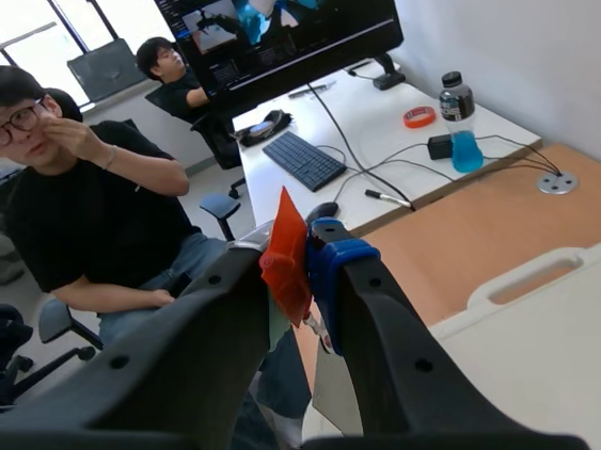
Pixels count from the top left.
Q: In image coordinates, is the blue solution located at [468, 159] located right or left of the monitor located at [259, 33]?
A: Right.
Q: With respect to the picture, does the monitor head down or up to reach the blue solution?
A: Down.
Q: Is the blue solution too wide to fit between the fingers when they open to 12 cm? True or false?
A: False.
